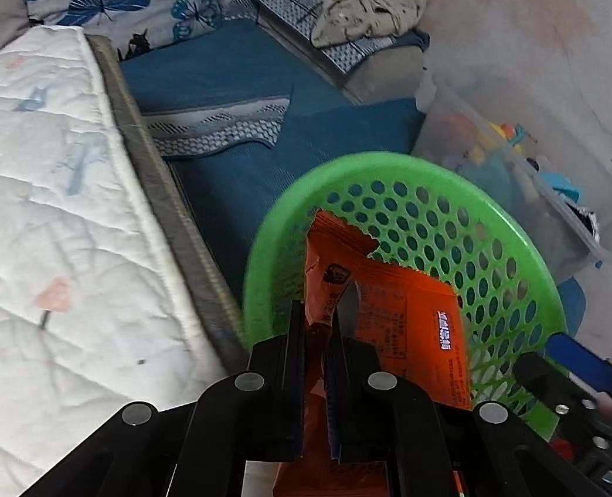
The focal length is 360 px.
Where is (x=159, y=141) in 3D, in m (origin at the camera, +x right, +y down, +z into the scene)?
(-0.293, -0.209, 0.655)

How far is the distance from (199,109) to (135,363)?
694mm

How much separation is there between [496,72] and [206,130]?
26.27 inches

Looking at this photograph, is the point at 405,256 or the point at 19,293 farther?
the point at 405,256

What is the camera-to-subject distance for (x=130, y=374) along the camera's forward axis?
0.164 metres

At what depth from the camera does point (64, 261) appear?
18.5 centimetres

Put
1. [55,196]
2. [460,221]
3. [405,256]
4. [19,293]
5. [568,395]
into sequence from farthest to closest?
[405,256], [460,221], [55,196], [19,293], [568,395]

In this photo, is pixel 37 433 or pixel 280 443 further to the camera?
pixel 37 433

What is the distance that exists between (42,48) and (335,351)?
18.00 inches

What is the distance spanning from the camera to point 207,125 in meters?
0.705

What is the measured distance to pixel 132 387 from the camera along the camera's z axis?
6.33 inches

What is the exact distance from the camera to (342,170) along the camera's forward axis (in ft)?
0.863

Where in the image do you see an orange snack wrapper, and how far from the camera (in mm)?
(404,322), 144 mm

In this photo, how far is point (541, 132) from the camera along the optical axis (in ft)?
2.183

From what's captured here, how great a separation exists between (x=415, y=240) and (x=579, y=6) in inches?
26.07

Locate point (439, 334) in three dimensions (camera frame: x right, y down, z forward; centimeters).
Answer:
(5.7, 3.8, 14.5)

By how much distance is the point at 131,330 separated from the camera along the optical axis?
6.90 inches

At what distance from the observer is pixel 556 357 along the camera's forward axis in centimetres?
18.5

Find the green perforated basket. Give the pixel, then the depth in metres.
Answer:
(503, 234), 0.298 metres
